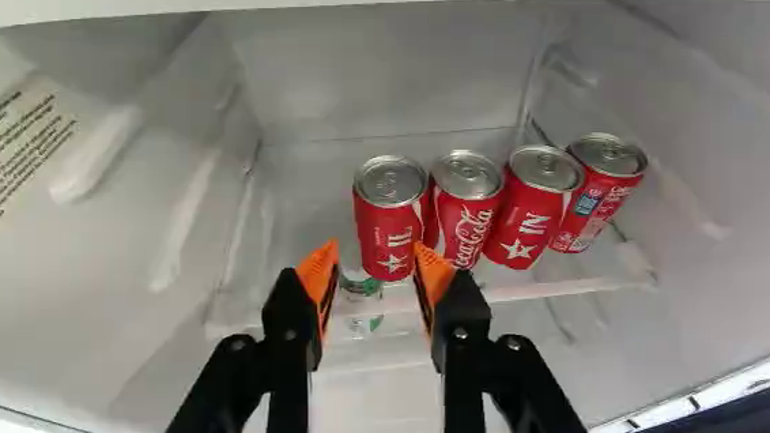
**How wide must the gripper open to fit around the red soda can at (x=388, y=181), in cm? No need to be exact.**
Close to 5 cm.

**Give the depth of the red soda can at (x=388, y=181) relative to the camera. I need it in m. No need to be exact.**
Close to 0.24 m.

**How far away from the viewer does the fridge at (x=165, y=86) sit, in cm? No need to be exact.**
23 cm.

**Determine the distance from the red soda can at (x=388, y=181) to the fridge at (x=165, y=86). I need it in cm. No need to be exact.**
About 17 cm.

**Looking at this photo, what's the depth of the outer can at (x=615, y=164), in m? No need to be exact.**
The outer can at (x=615, y=164) sits about 0.24 m away.

